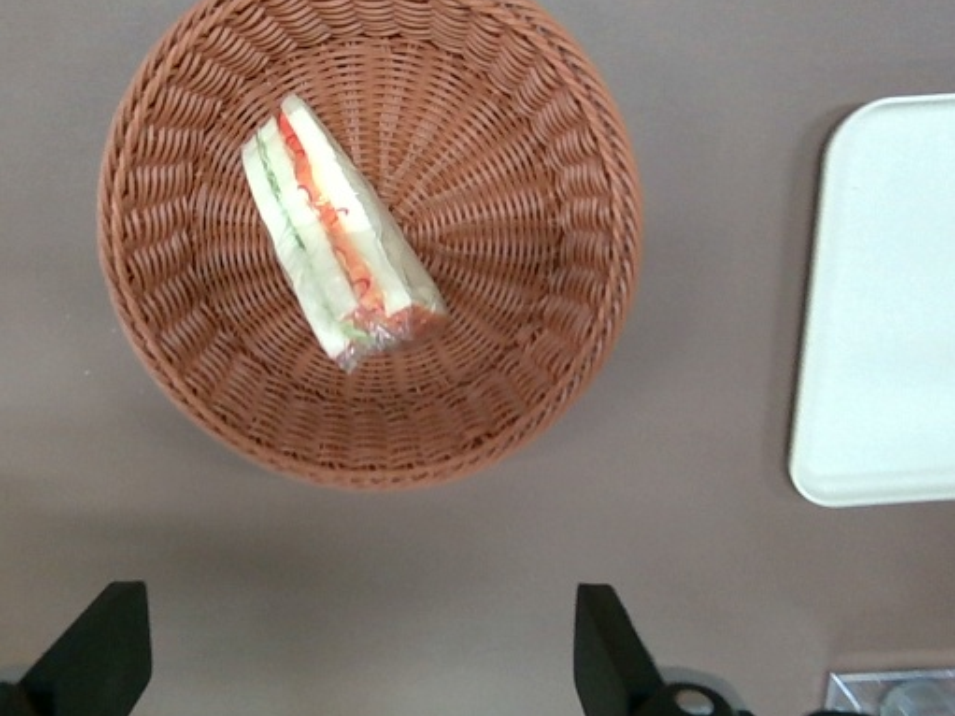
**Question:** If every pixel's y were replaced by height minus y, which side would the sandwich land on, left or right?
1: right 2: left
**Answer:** 2

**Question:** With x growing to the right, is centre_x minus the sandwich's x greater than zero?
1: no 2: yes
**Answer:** 2

